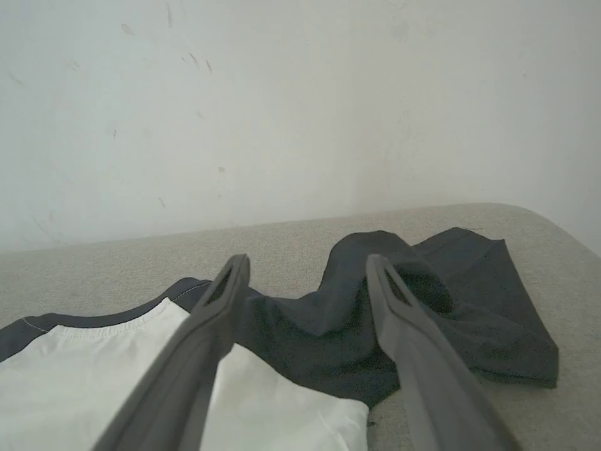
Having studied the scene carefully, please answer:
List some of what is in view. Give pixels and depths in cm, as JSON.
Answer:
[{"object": "white wall", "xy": [286, 94], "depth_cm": 43.8}]

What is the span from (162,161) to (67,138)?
0.494 ft

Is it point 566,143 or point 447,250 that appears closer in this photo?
point 447,250

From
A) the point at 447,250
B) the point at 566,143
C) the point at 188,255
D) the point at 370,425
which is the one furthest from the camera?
the point at 566,143

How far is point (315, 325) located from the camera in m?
0.201

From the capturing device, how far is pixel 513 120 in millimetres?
441

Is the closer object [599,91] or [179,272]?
[179,272]

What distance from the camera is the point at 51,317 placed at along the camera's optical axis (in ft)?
0.928

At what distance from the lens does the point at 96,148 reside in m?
0.497

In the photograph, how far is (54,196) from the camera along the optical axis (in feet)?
1.809

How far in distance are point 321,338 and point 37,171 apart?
591mm

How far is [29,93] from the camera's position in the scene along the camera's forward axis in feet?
1.480

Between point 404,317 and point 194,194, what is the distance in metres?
0.509

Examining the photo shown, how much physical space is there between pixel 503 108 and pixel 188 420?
0.531 m

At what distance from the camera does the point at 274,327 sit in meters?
0.208

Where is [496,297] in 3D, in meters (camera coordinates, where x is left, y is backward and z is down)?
(-0.157, -0.239, 0.058)

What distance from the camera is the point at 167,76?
433 millimetres

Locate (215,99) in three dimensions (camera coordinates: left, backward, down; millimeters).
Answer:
(124, -447, -182)
